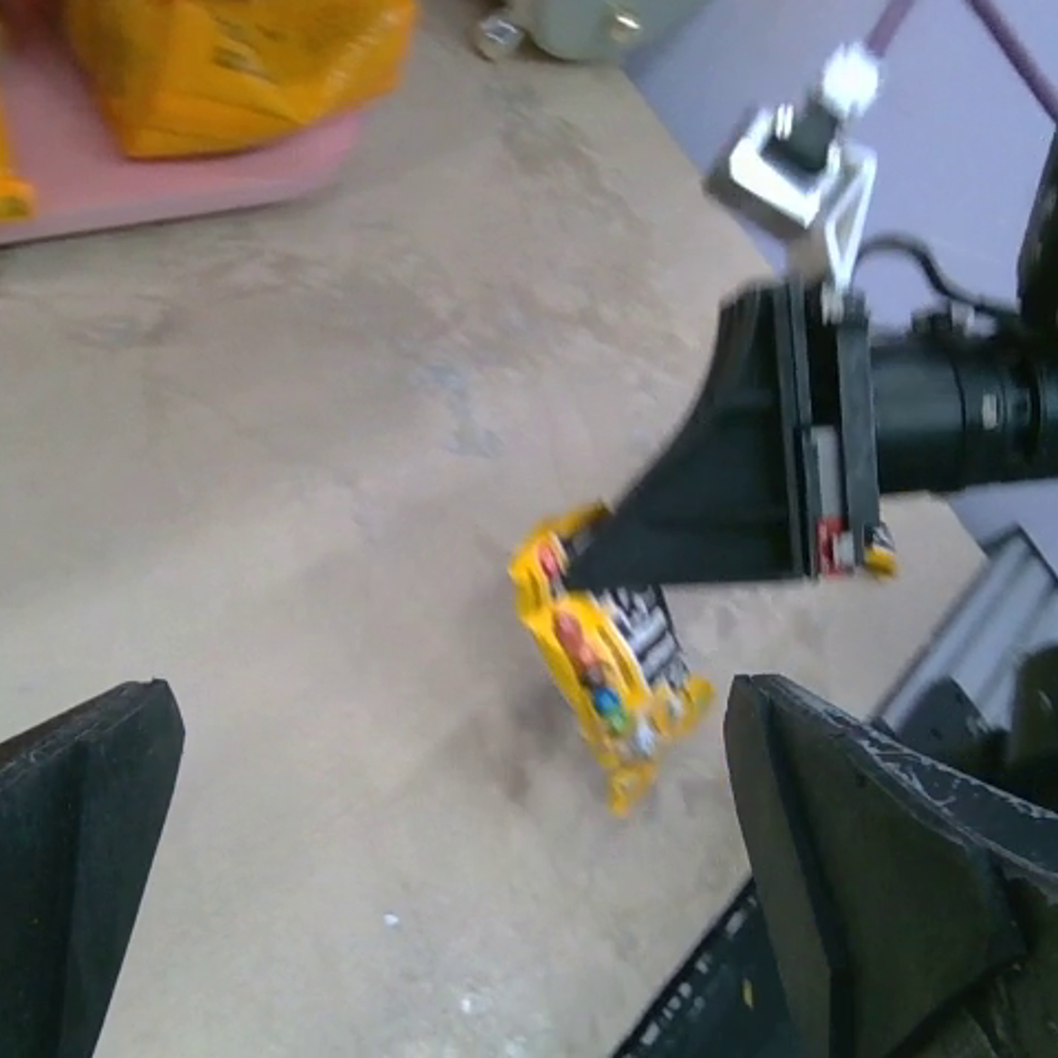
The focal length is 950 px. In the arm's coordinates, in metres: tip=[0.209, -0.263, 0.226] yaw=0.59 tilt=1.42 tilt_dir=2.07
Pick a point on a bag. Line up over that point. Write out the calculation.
Bag: at (219, 76)
Spot straight below the gripper: (152, 923)
Gap right in the picture ≈ -0.051 m (measured in the arm's xy plane; from this camera angle, the point appears right of the landing spot)
Gap up in the picture ≈ 0.292 m
Picture right, in the arm's axes = (cos(yaw), sin(yaw)) = (cos(0.59), sin(0.59)) = (0.831, 0.556)
Picture up, in the arm's axes = (-sin(yaw), cos(yaw)) = (-0.556, 0.831)
Move = gap right × picture right + gap up × picture up = -0.051 × (0.831, 0.556) + 0.292 × (-0.556, 0.831) = (-0.205, 0.214) m
Goal = tip + move = (0.209, -0.263) + (-0.205, 0.214) = (0.004, -0.049) m
Distance to move = √((-0.205)² + 0.214²) = 0.296 m
Lined up before moving (within 0.02 m)? 0.296 ≥ 0.02, so no
